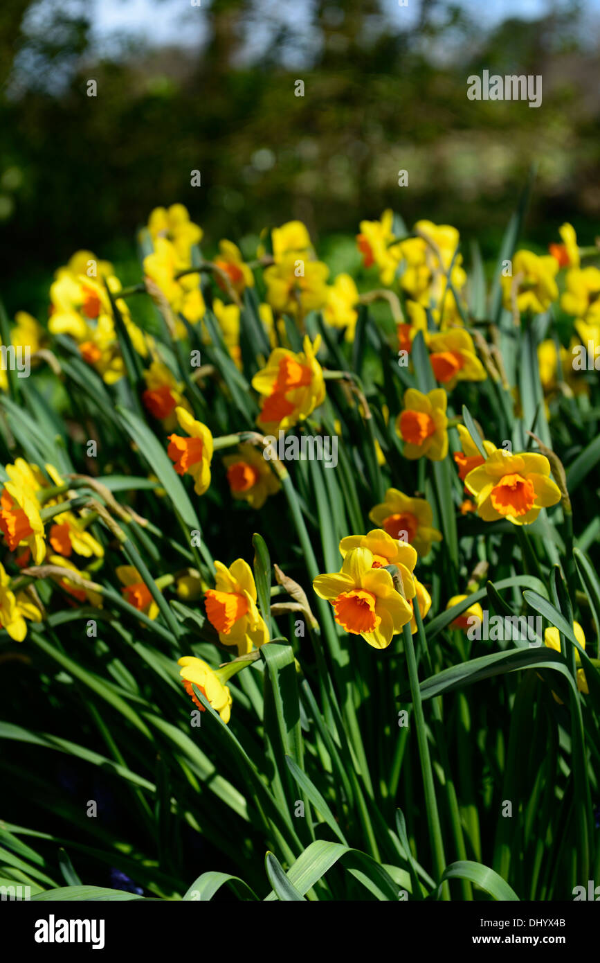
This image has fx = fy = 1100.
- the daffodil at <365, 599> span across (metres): 0.060
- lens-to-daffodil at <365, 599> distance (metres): 0.789
